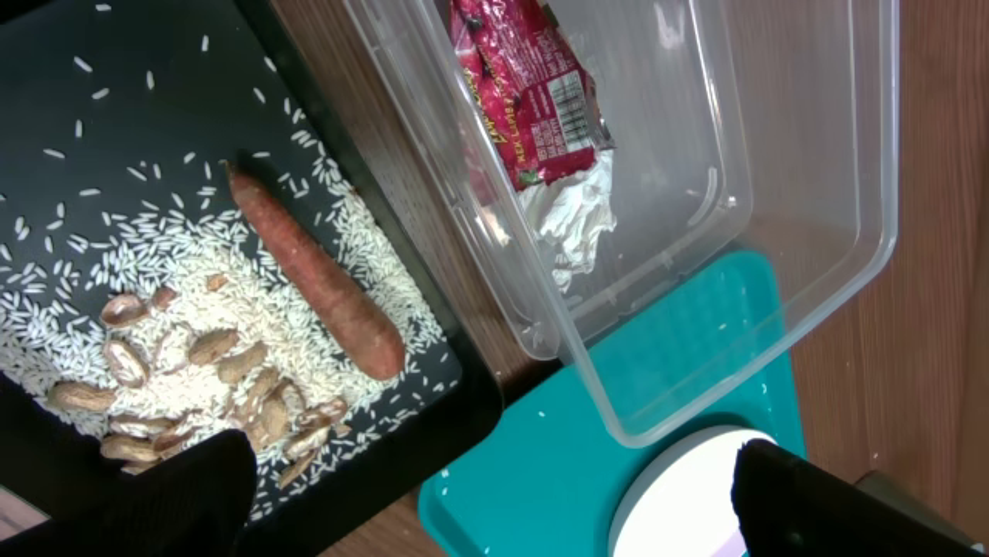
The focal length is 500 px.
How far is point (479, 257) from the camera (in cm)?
28.8
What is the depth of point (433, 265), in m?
0.280
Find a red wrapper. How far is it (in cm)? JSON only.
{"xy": [526, 78], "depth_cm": 22.0}
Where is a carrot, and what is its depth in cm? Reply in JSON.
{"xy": [317, 271], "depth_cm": 23.7}
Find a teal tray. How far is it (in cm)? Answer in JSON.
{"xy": [541, 452], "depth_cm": 35.7}
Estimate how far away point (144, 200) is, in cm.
21.3
